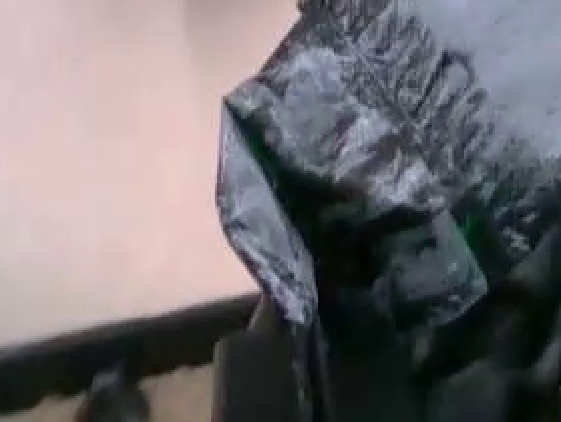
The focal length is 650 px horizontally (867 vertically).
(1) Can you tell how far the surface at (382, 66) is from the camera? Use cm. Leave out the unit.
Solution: 13.5
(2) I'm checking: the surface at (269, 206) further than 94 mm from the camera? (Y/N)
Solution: Y.
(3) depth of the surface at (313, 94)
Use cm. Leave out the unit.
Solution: 13.5
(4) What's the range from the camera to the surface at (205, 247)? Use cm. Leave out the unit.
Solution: 69.8
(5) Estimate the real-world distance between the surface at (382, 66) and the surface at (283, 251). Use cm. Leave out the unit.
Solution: 3.4
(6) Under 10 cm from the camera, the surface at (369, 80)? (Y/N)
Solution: N.
